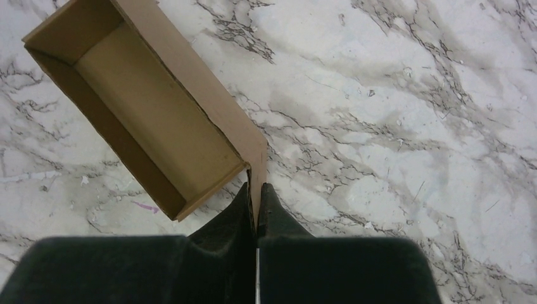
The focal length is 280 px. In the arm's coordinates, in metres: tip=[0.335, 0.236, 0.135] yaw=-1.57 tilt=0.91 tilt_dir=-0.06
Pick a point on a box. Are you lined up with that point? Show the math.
Box: at (109, 47)
Spot straight below the gripper: (256, 178)
Error right in the picture ≈ -0.135 m
Error up in the picture ≈ 0.122 m
Picture right, in the arm's axes = (cos(yaw), sin(yaw)) = (cos(-1.57), sin(-1.57)) = (0.001, -1.000)
Picture up, in the arm's axes = (-sin(yaw), cos(yaw)) = (1.000, 0.001)
Move = error right * picture right + error up * picture up = -0.135 * (0.001, -1.000) + 0.122 * (1.000, 0.001) = (0.122, 0.135) m
New position = tip + move = (0.335, 0.236) + (0.122, 0.135) = (0.457, 0.371) m
Length of the move = sqrt(0.122^2 + 0.135^2) = 0.182 m
Lined up (within 0.02 m)? 0.182 >= 0.02, so no
